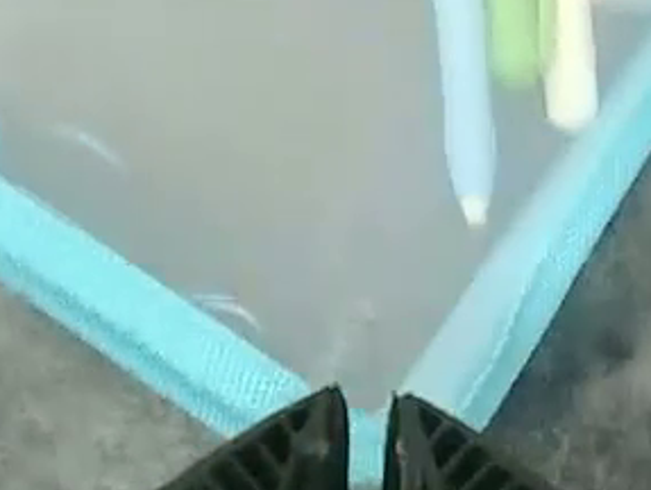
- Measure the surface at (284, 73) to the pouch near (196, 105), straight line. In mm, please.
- 18 millimeters
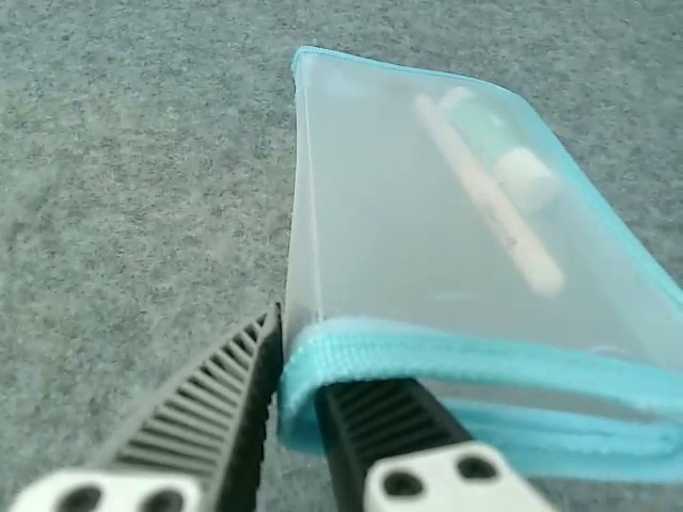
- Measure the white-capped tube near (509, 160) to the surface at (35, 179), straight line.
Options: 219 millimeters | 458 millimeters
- 219 millimeters
